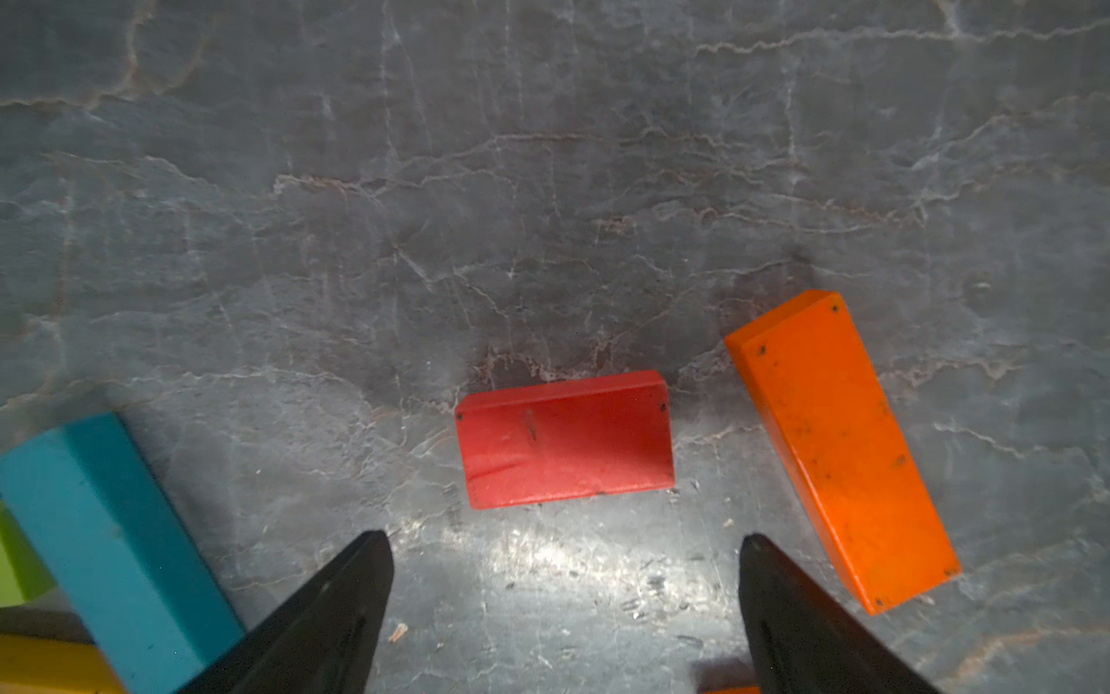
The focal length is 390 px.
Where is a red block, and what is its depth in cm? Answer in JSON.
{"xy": [563, 439], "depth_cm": 11.1}
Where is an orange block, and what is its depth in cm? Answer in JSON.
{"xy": [840, 451], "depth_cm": 10.9}
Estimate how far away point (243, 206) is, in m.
0.117
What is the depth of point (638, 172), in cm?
11.3
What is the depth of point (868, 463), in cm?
10.9
